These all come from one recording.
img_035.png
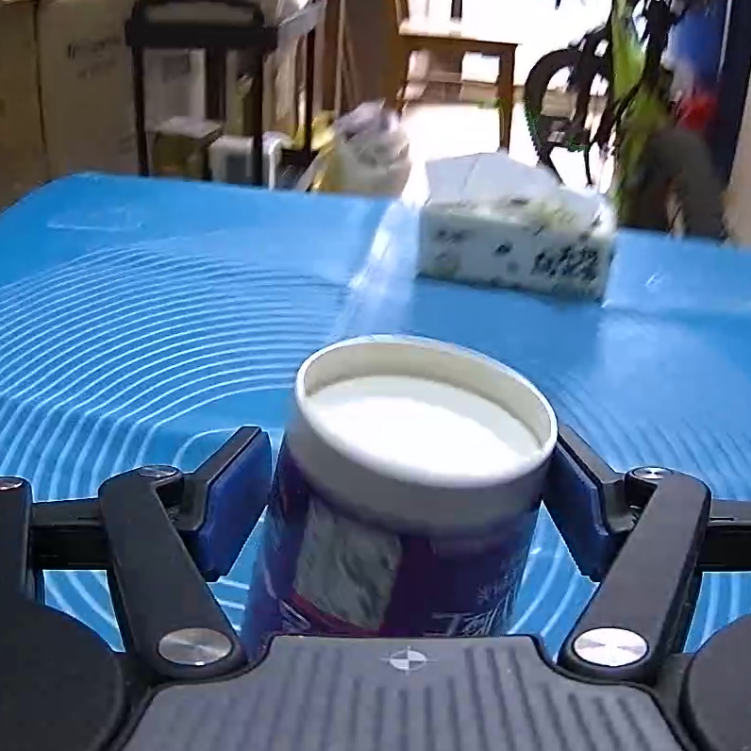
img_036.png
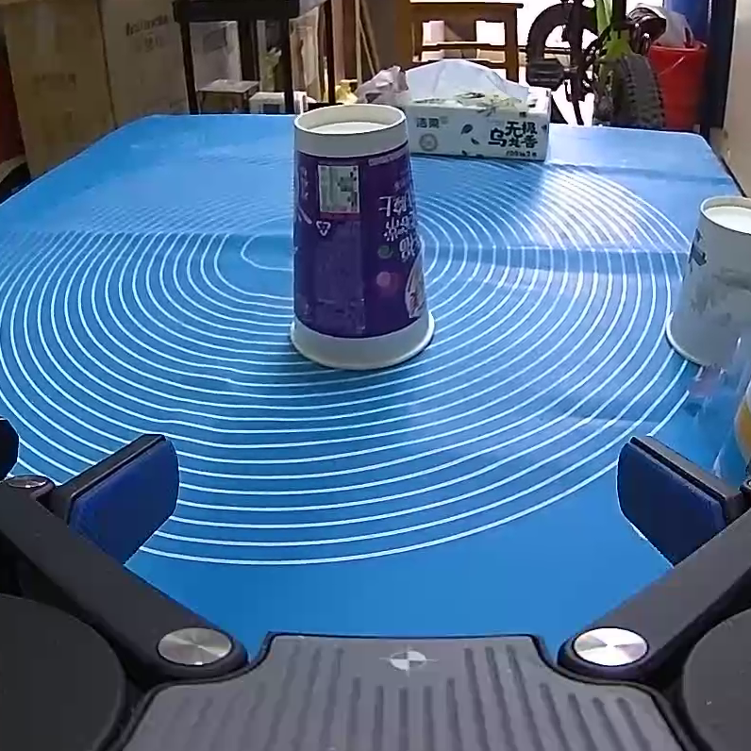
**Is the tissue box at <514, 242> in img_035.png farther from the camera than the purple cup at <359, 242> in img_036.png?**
yes

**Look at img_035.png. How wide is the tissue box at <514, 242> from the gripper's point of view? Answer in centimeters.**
8.6

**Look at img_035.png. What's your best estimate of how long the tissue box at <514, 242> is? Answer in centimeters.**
13.1

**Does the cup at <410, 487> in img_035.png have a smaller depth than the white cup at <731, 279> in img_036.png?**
yes

